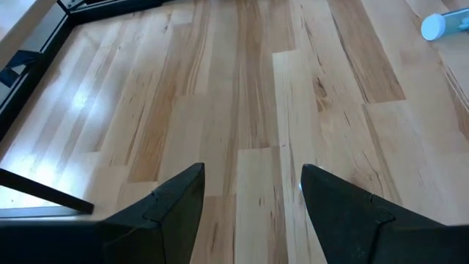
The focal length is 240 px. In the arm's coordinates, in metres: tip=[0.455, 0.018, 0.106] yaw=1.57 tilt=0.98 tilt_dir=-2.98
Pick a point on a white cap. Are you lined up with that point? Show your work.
White cap: pixel (434, 24)
Spot straight below the gripper: (280, 231)
Error right in the picture ≈ 0.195 m
Error up in the picture ≈ 0.202 m
Picture right, in the arm's axes = (cos(yaw), sin(yaw)) = (cos(1.57), sin(1.57)) = (0.001, 1.000)
Picture up, in the arm's axes = (-sin(yaw), cos(yaw)) = (-1.000, 0.001)
Move = error right × picture right + error up × picture up = 0.195 × (0.001, 1.000) + 0.202 × (-1.000, 0.001) = (-0.202, 0.195) m
Goal = tip + move = (0.455, 0.018) + (-0.202, 0.195) = (0.253, 0.213) m
Length of the move = √((-0.202)² + 0.195²) = 0.281 m
Lined up (within 0.02 m)? 0.281 ≥ 0.02, so no
